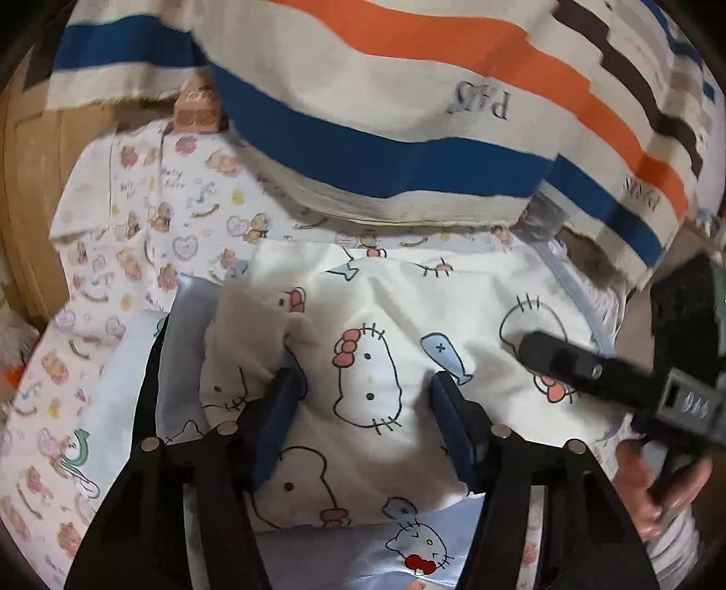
I'd like the distance from the camera to the cat-print pants near (372,363). (in cm) A rough figure will do. Answer in JSON. -> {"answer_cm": 11}
Next: pixel (157,208) or pixel (276,103), which is closer to the camera? Answer in JSON. -> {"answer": "pixel (276,103)"}
Work out how far the striped cushion near (386,136) is from the camera's viewpoint. (in cm) A rough figure will do. Answer in JSON. -> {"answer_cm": 19}
Estimate the distance that separates the cat-print pants near (372,363) and pixel (514,134). (in cm) A rough figure will do. Answer in JSON. -> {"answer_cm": 30}
Report the point-to-point distance between the striped cushion near (386,136) and pixel (157,208). (in cm) A rough figure will do. Answer in JSON. -> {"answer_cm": 28}
How much further away from here is pixel (295,132) than pixel (254,376)? (in cm) A rough figure will do. Answer in JSON. -> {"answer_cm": 9}
